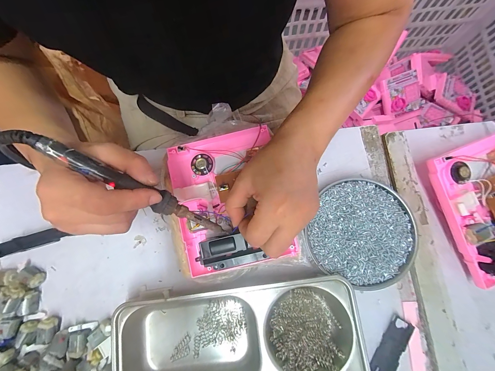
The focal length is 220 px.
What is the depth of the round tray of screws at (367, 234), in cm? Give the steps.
Edge pixels: (304, 234), (417, 234)
True span: about 14.5 cm
Apparent span = 417 - 304 = 113 px
Depth = focal length * true span / apparent span = 220 * 14.5 / 113 = 28.2 cm
